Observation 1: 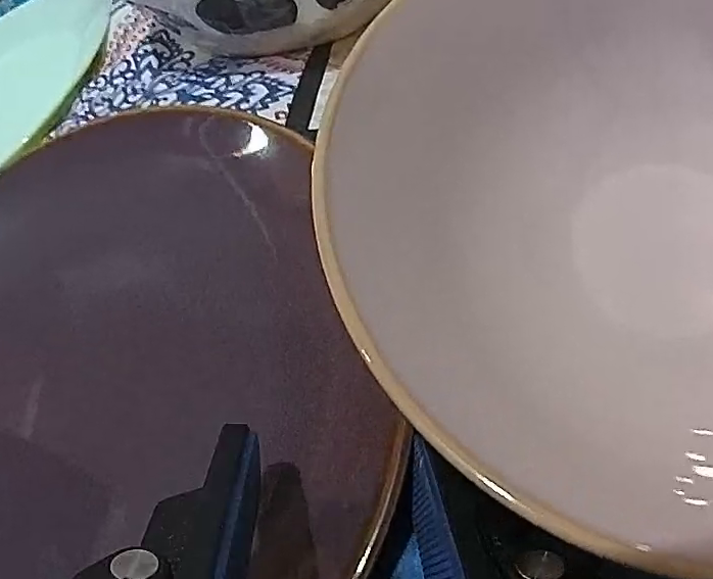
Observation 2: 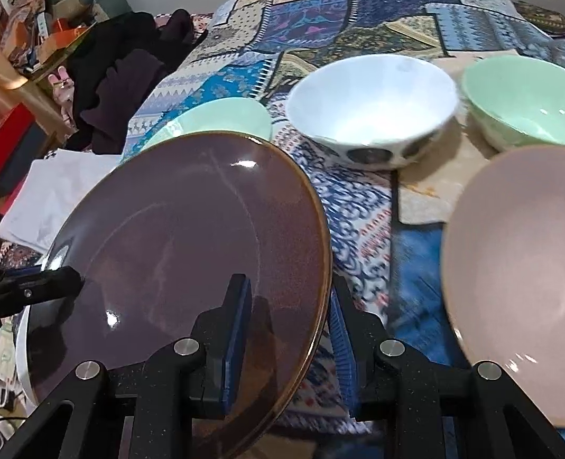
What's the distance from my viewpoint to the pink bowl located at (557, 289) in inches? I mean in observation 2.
around 5.4in
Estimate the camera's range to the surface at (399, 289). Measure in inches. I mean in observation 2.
around 6.9in
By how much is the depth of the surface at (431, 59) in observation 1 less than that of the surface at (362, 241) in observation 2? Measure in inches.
2.7in
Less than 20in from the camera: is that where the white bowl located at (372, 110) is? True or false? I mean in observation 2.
true
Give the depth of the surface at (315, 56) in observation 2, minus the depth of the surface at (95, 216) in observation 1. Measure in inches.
8.1in
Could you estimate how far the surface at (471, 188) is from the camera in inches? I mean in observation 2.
around 5.8in
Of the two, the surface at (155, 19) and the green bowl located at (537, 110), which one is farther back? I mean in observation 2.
the surface at (155, 19)
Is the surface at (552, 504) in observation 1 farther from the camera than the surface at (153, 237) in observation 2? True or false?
false
